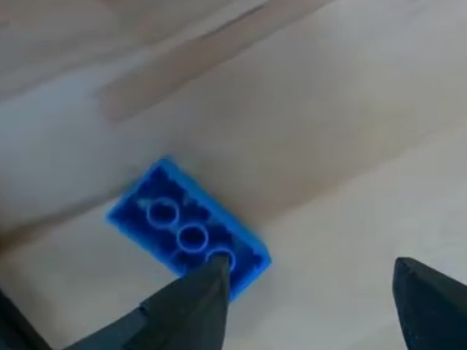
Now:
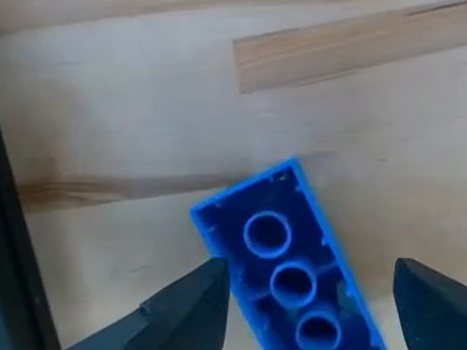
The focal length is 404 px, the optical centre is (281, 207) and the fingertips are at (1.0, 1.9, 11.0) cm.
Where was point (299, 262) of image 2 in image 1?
[190, 223]
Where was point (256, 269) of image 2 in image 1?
[165, 239]
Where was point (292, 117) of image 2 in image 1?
[154, 128]
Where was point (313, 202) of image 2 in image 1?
[185, 181]
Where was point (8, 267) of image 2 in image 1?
out of view
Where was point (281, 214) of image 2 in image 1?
[166, 197]
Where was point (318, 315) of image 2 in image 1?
[216, 250]
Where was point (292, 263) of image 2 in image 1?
[186, 225]
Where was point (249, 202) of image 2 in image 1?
[142, 198]
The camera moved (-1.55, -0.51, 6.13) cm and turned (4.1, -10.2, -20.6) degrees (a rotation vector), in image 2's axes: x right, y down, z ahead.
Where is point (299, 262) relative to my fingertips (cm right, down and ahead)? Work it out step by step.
Same point in image 1: (190, 223)
Lens distortion: small
Without the rotation = (190, 223) rotated by (-4.1, 10.2, 20.6) degrees = (257, 231)
Disparity in x = 257 − 299 = -42 px
Pixels from centre = 257 − 281 = -24 px
Depth = (focal length × move right − pixels from centre × move ahead) ÷ disparity = (404 × (-1.55) − (-24) × 6.13) ÷ (-42) = (-626.2 − (-147.12)) ÷ (-42) = -479.08 ÷ (-42) = 11.4 cm
Right of the camera = (x − centre x) × depth ÷ focal length = (299 − 281) × 11.4 ÷ 404 = 0.5 cm
Down from the camera = (y − centre y) × depth ÷ focal length = (262 − 207) × 11.4 ÷ 404 = 1.6 cm
Offset = (right, down, depth) − fingertips = (0.5, 1.6, 11.4) − (1.0, 1.9, 11.0) = (-0.5, -0.3, 0.4) cm
Would closing now pinch that exact spot? maybe
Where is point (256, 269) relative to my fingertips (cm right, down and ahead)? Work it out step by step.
Same point in image 1: (165, 239)
Lens distortion: small
Without the rotation = (165, 239) rotated by (-4.1, 10.2, 20.6) degrees = (229, 237)
Disparity in y = 237 − 269 = -32 px
Pixels from centre = 237 − 207 = 30 px
Depth = (focal length × move down − pixels from centre × move ahead) ÷ disparity = (404 × (-0.51) − 30 × 6.13) ÷ (-32) = (-206.04 − 183.9) ÷ (-32) = -389.94 ÷ (-32) = 12.2 cm
Right of the camera = (x − centre x) × depth ÷ focal length = (256 − 281) × 12.2 ÷ 404 = -0.8 cm
Down from the camera = (y − centre y) × depth ÷ focal length = (269 − 207) × 12.2 ÷ 404 = 1.9 cm
Offset = (right, down, depth) − fingertips = (-0.8, 1.9, 12.2) − (1.0, 1.9, 11.0) = (-1.8, 0.0, 1.2) cm
Would closing now pinch that exact spot? maybe
